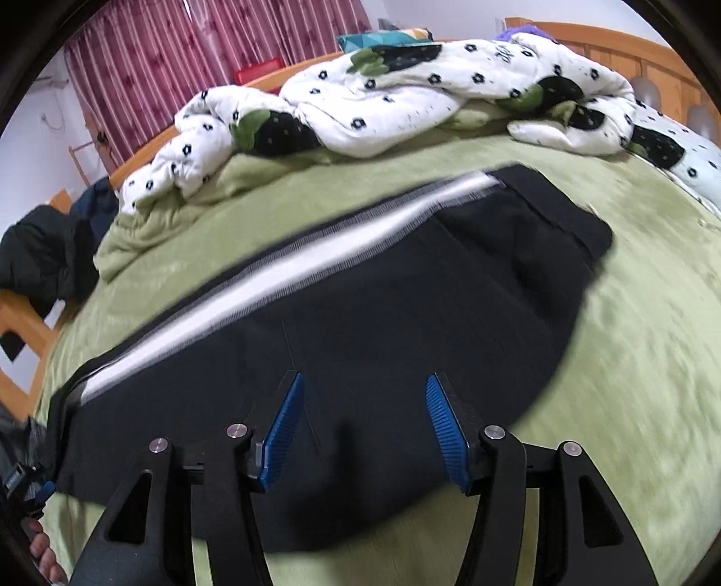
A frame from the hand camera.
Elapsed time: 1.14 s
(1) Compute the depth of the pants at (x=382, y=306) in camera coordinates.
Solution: 22.3 centimeters
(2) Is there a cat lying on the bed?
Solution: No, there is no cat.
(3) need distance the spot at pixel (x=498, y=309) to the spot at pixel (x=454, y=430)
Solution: 13.2 centimeters
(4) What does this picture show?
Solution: A gripper with two blue-padded jaws is held over a black garment with a white stripe, lying on a green-covered bed with a patterned quilt bunched up behind it.
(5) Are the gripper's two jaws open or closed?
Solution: The jaws are open, with a gap between them.
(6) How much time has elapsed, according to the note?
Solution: The elapsed time is 1.14 s.
